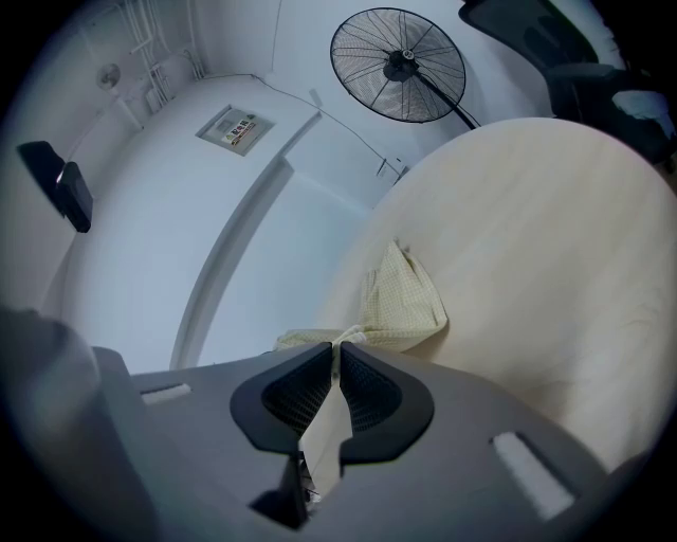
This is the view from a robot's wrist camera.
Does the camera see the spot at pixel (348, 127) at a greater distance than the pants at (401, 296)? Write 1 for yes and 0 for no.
1
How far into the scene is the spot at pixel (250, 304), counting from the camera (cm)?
103.3
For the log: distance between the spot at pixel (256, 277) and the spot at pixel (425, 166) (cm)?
114.6
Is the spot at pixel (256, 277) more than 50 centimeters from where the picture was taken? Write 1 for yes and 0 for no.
1
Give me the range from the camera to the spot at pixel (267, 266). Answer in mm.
1090
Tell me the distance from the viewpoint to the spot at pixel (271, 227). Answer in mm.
1113
